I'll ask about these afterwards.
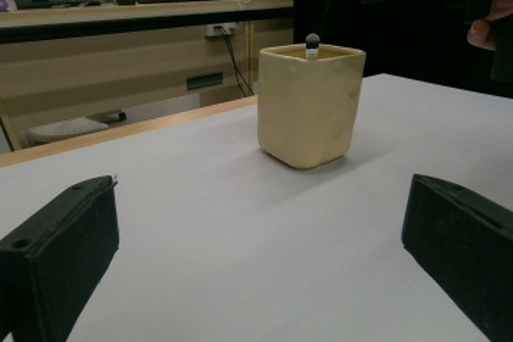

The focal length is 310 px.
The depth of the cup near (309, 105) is 28.0 cm.
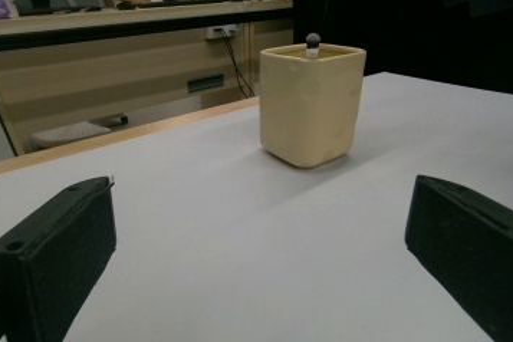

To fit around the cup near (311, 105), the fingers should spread 9.7 cm.
